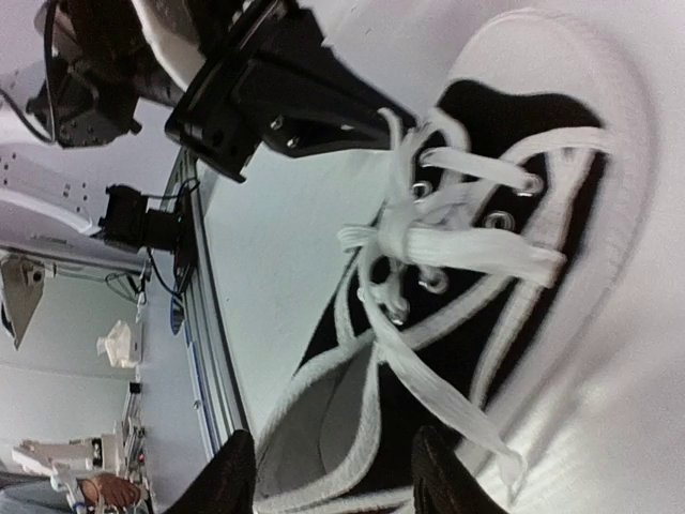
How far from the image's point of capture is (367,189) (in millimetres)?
236

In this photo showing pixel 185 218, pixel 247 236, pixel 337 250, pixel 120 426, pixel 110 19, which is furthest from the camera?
pixel 120 426

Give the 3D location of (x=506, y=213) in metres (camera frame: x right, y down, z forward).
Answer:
(0.054, -0.014, 0.108)

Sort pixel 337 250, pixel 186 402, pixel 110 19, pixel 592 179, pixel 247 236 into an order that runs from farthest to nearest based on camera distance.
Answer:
pixel 186 402 → pixel 247 236 → pixel 337 250 → pixel 110 19 → pixel 592 179

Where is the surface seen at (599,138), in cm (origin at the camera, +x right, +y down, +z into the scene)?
(8.4, -3.7, 9.1)

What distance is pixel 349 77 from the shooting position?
150 millimetres

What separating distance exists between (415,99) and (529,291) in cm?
15.8

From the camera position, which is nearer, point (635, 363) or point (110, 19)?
point (635, 363)

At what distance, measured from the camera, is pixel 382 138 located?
157mm

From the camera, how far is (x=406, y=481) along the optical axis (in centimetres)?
10.4

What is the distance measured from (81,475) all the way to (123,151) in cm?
72.5

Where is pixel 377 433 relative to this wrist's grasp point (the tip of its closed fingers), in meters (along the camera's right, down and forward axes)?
(0.011, 0.004, 0.014)

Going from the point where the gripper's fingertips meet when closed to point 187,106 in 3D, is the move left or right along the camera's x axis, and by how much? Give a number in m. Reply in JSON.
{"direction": "left", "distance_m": 0.071}

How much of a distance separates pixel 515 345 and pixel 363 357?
0.049 meters

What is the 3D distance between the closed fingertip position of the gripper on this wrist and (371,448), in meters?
0.019

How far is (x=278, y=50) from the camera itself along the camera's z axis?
0.147 meters

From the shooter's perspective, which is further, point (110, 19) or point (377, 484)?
point (110, 19)

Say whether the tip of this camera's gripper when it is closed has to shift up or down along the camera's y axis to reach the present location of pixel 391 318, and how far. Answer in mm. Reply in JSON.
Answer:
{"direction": "up", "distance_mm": 33}

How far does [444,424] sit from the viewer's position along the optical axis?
10.0 cm

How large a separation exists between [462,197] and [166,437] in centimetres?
63.2

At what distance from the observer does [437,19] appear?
205 mm

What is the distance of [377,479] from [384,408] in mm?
26

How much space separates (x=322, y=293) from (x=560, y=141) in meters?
0.188

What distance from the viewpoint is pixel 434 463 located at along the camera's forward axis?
0.076 metres

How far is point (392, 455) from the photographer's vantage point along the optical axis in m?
0.105

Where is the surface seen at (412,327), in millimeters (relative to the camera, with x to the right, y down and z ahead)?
(23, 21, 108)

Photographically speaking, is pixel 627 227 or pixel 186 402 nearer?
pixel 627 227
